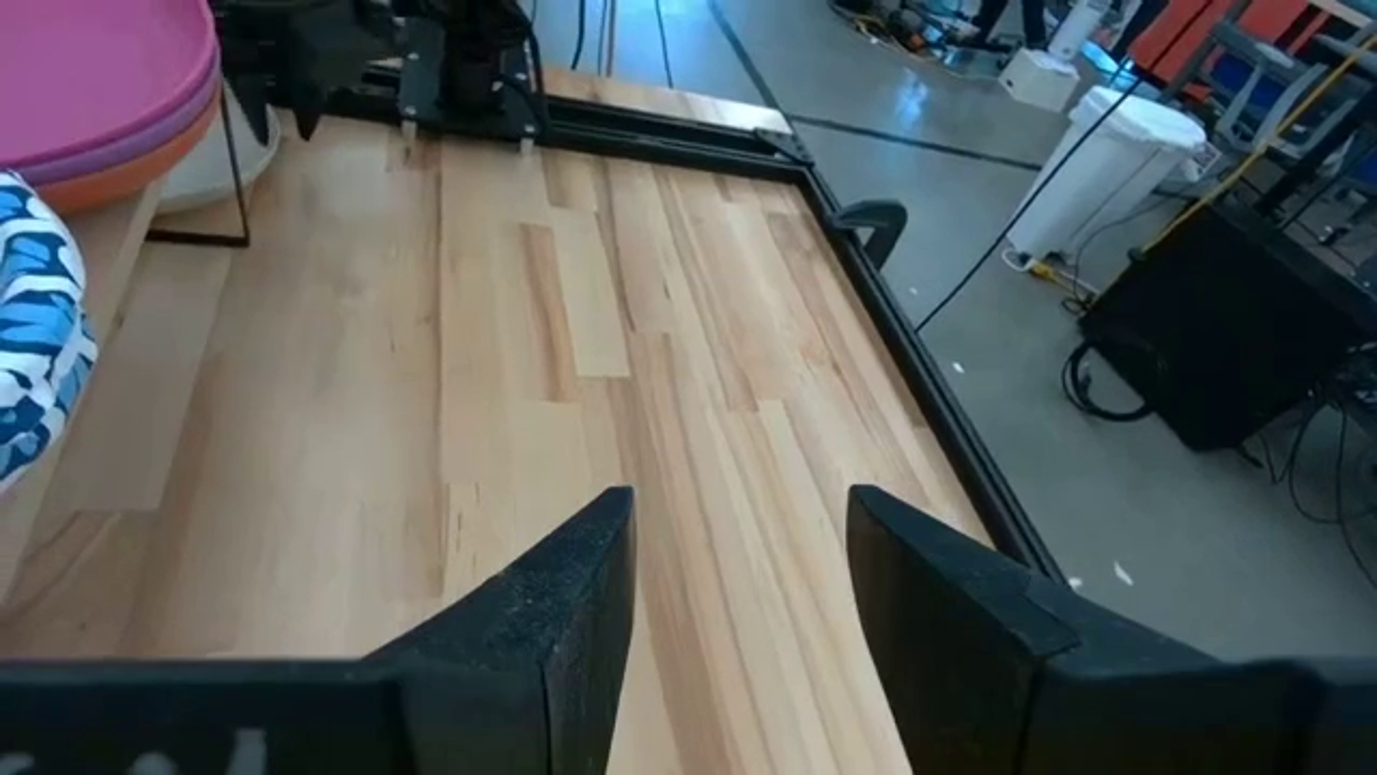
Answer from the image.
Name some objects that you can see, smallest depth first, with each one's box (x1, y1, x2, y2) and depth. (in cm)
orange plastic bowl: [37, 86, 222, 213]; 27.5 cm
black box: [1082, 202, 1377, 450]; 206.2 cm
white trash bin: [1007, 86, 1207, 267]; 243.7 cm
white box: [998, 50, 1080, 112]; 412.2 cm

